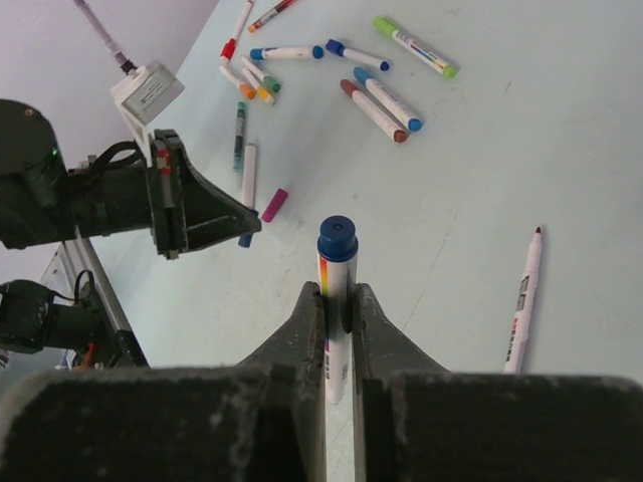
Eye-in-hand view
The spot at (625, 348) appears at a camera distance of 246 mm.
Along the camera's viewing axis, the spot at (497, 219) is 322 mm out.
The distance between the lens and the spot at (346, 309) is 126 mm.
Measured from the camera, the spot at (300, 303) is 121 mm away.
